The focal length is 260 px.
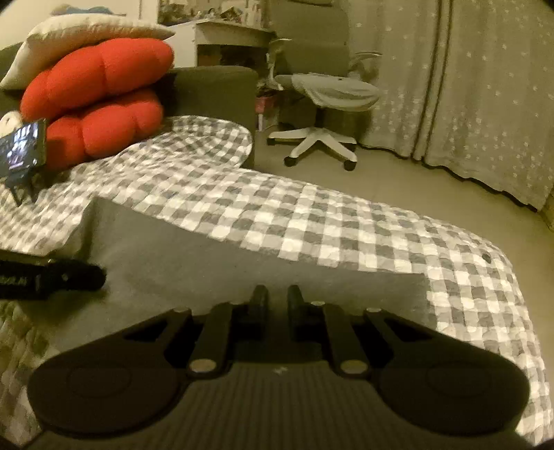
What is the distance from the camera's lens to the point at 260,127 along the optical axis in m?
1.743

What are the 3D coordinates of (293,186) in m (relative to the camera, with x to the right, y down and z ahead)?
(0.019, -0.057, 0.331)

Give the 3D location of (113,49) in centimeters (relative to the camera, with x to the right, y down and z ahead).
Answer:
(-30.6, -33.4, 31.2)

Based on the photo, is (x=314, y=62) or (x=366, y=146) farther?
(x=366, y=146)

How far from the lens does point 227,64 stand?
1.437m

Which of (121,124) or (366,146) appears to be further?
(366,146)

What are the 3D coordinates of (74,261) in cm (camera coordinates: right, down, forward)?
(-13.5, 2.1, 13.0)

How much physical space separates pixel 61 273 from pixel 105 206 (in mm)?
113

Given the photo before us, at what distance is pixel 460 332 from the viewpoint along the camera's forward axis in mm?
155

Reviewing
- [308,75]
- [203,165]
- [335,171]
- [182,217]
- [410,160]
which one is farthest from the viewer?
[410,160]

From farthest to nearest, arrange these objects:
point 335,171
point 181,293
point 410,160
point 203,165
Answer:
1. point 410,160
2. point 335,171
3. point 203,165
4. point 181,293

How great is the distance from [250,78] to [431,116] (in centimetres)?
131.6

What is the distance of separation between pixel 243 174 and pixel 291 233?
0.477 feet

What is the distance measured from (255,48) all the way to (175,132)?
4.725ft

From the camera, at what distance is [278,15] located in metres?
1.101

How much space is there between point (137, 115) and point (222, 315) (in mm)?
498

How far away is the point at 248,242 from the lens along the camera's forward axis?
9.09 inches

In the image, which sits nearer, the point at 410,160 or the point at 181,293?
the point at 181,293

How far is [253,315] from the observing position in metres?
0.092

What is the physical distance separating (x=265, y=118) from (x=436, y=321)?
182.8 cm

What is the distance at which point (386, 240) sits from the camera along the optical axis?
0.785ft

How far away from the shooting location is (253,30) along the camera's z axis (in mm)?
1105

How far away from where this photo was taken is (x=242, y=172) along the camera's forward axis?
35.7cm
